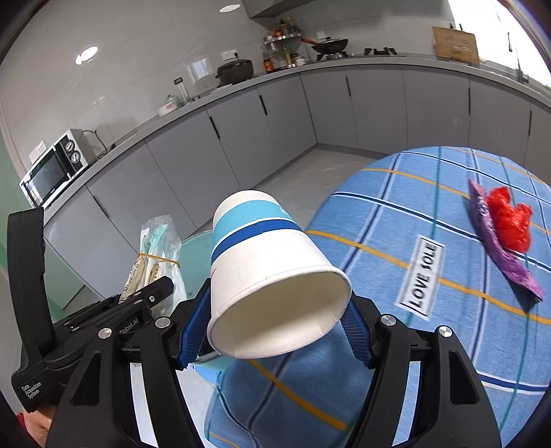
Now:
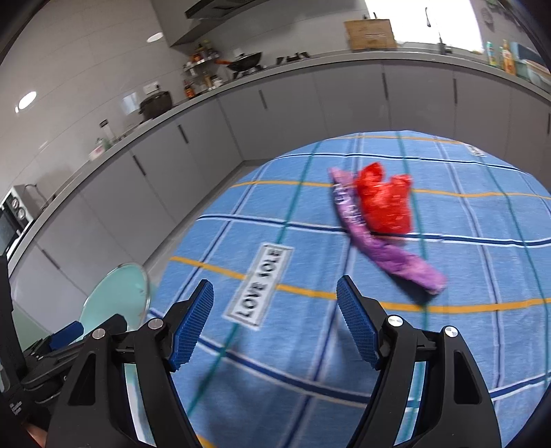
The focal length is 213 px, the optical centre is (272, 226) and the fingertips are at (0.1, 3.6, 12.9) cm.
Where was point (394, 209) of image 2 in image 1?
[524, 232]
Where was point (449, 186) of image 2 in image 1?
[540, 221]
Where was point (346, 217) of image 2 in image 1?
[488, 228]
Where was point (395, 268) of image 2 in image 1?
[518, 279]
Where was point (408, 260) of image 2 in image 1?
[526, 274]
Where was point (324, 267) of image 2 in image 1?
[470, 268]
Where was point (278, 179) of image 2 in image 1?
[416, 174]
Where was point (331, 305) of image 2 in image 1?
[480, 302]
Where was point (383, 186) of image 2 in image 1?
[515, 210]
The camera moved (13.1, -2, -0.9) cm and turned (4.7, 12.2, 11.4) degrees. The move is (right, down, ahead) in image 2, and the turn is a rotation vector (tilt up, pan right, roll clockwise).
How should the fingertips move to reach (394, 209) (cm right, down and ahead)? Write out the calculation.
Match in image 1: (524, 232)
Lens distortion: too large to triangulate
Estimated depth: about 16.3 cm
Right of the camera: about 10.6 cm
Down from the camera: about -1.5 cm
Offset = (right, down, depth) - fingertips = (10.6, -1.5, 16.3) - (0.1, 3.6, 12.9) = (10.5, -5.1, 3.4) cm
Would the fingertips close on that exact spot? no
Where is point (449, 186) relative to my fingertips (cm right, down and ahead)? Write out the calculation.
Match in image 1: (540, 221)
Lens distortion: too large to triangulate
Estimated depth: about 20.7 cm
Right of the camera: about 23.6 cm
Down from the camera: about -5.4 cm
Offset = (right, down, depth) - fingertips = (23.6, -5.4, 20.7) - (0.1, 3.6, 12.9) = (23.5, -9.0, 7.8) cm
Would the fingertips close on that exact spot? no
